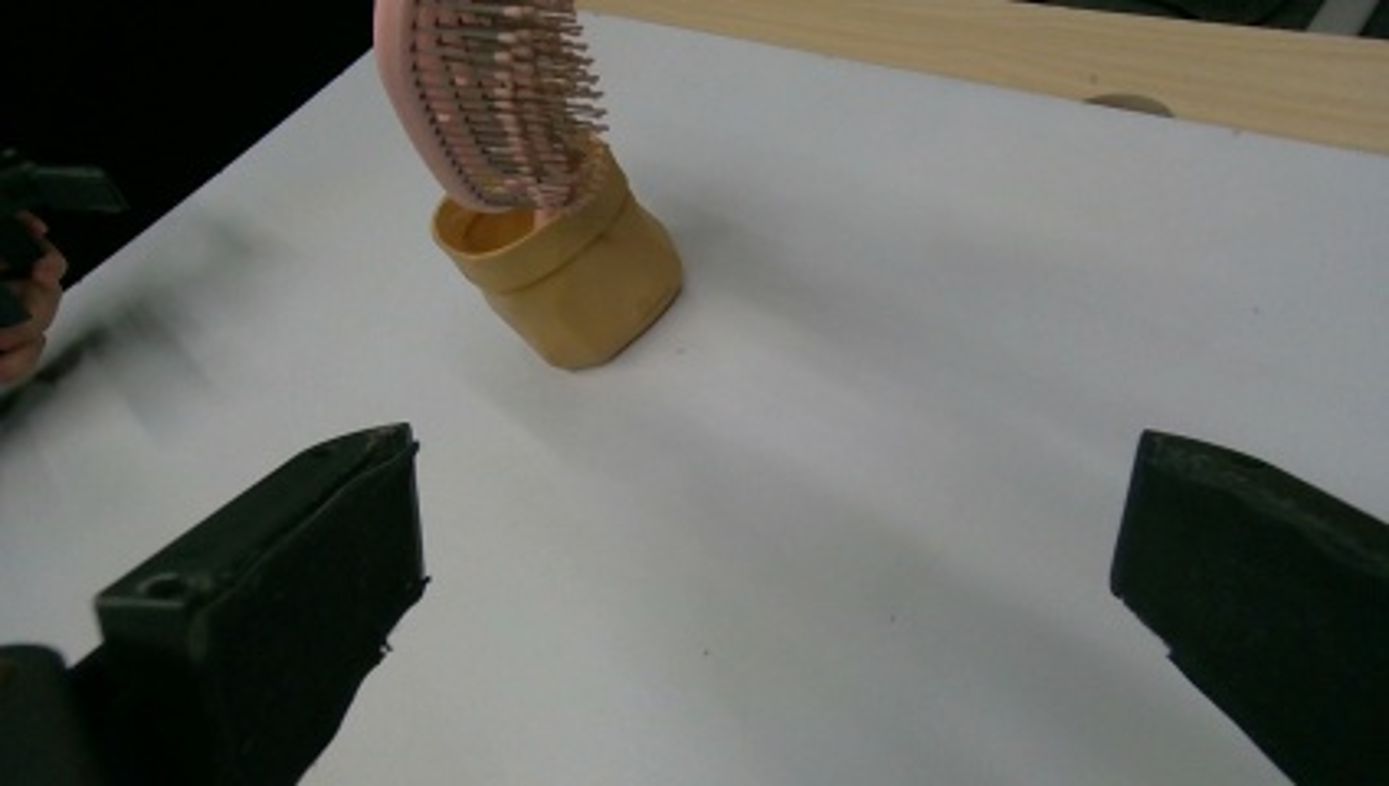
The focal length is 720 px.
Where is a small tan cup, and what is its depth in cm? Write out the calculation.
Location: (574, 280)
Endpoints: (493, 306), (631, 196)
Span in pixels = √((631 − 493)² + (306 − 196)²) = 176 px
Actual span ≈ 7.0 cm
Distance from the camera = focal length × actual span ÷ span in pixels = 720 × 7.0 ÷ 176 = 28.6 cm
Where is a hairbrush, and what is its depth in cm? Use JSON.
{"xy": [483, 63], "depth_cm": 21.3}
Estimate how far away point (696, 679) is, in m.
0.231
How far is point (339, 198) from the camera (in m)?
0.470
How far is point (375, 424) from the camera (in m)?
0.341
